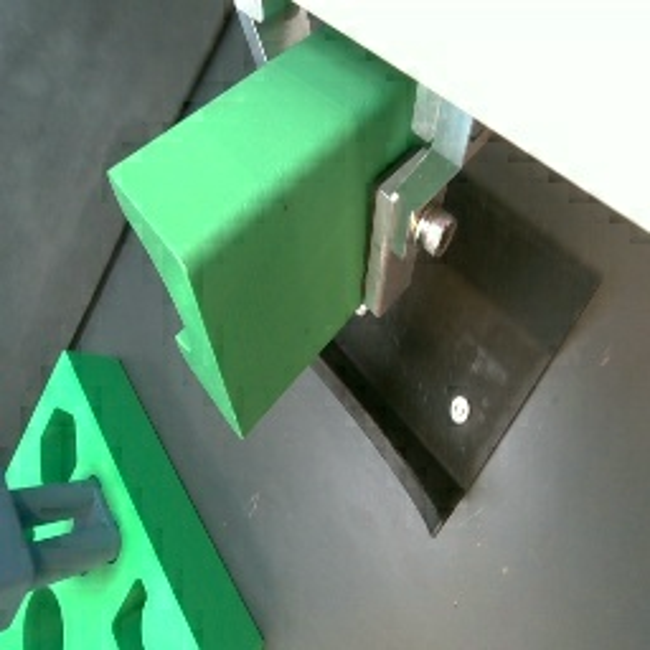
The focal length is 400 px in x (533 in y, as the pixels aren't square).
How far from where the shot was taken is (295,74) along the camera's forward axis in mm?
114

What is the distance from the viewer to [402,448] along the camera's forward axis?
191mm

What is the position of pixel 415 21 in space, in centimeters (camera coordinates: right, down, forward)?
(1.8, -4.2, 7.2)

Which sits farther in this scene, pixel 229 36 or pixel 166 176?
pixel 229 36

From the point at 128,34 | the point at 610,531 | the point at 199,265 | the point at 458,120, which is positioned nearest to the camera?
the point at 199,265

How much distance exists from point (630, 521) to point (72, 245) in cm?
43.7

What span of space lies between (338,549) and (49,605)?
254mm

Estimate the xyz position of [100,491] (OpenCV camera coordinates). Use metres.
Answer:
(-0.155, 0.088, 0.281)

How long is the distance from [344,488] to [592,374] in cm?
14.7

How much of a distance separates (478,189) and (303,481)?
6.77 inches

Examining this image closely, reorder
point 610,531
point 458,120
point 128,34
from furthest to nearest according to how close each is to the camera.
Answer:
point 128,34 > point 610,531 > point 458,120

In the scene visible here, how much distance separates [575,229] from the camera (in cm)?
21.1

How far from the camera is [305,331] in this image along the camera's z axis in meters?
0.131

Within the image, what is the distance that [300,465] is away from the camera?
269mm

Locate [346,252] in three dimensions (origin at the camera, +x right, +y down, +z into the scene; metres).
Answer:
(0.009, -0.018, 0.127)

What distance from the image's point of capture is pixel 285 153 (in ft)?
0.323

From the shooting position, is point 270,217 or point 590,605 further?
point 590,605

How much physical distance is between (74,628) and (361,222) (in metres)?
0.306

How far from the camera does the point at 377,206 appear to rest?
12.2 cm

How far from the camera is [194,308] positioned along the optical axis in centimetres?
9.5

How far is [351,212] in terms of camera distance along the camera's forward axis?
0.392 ft

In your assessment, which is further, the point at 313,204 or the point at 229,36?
the point at 229,36

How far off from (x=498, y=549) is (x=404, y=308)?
0.111 meters
